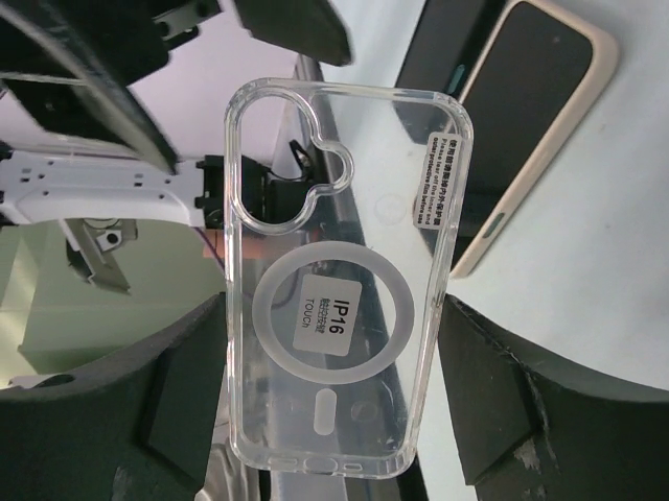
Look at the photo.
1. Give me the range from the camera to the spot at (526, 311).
20.9cm
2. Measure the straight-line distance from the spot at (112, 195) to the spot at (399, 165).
39.5cm
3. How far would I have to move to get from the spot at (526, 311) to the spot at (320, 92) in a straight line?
15.5cm
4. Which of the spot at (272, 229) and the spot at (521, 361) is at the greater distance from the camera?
the spot at (272, 229)
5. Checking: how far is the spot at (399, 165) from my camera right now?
12.9cm
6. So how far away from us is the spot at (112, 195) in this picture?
42.6cm
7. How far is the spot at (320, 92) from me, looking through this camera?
12.4cm
